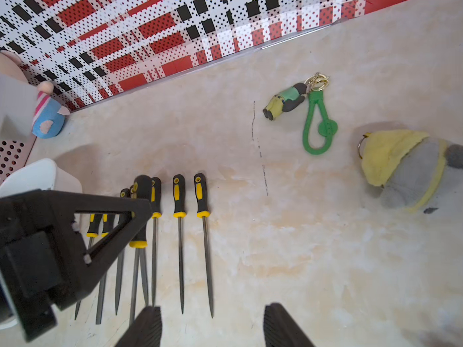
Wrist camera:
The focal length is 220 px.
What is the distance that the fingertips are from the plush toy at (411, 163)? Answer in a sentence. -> The plush toy at (411, 163) lies roughly 21.4 centimeters from the fingertips.
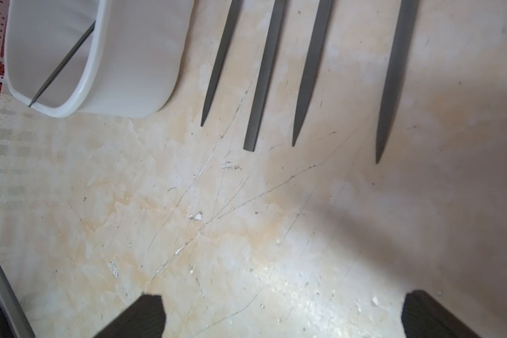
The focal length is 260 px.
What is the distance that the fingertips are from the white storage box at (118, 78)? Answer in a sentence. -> The white storage box at (118, 78) lies roughly 16.5 centimeters from the fingertips.
